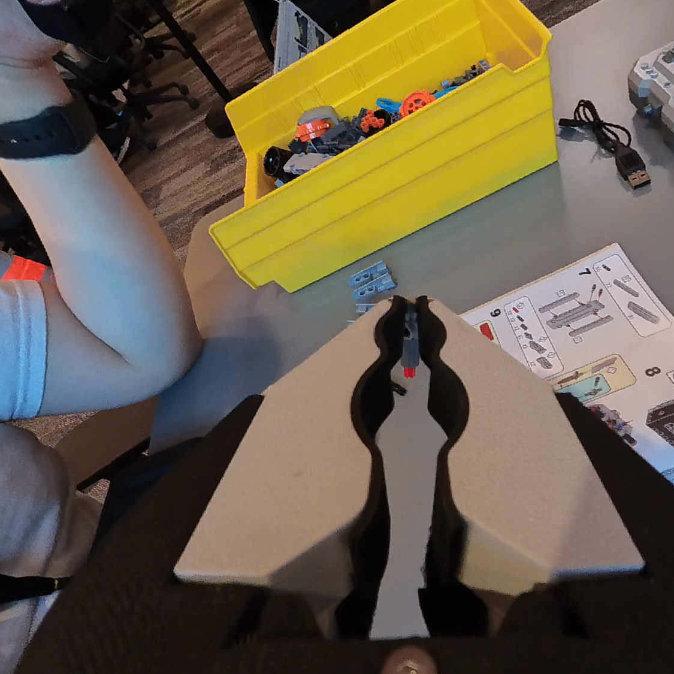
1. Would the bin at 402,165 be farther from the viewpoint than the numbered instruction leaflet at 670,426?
Yes.
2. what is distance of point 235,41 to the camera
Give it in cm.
379.1 centimeters.
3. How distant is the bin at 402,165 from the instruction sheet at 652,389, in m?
0.237 meters.
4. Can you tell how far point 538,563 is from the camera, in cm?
6.1 centimeters.
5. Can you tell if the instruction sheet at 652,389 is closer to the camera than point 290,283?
Yes.
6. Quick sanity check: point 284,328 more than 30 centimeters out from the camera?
Yes.
